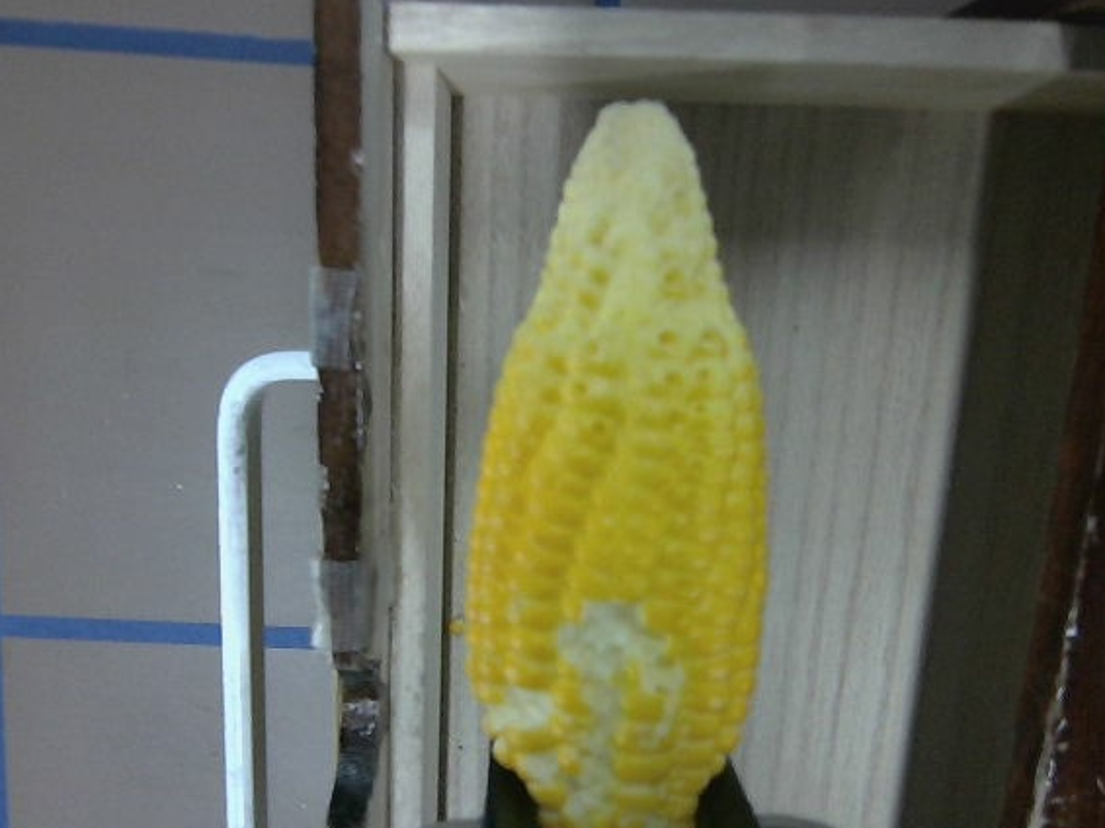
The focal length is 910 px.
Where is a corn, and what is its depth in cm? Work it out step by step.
Location: (623, 512)
Edges: (477, 501), (765, 523)
Size in pixels = sqrt((765 - 477)^2 + (523 - 501)^2) = 289 px
Physical size: about 4.0 cm
Depth = focal length * physical size / size in pixels = 910 * 4.0 / 289 = 12.6 cm
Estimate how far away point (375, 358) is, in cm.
19.2
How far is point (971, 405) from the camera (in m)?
0.26
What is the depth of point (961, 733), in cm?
27.4
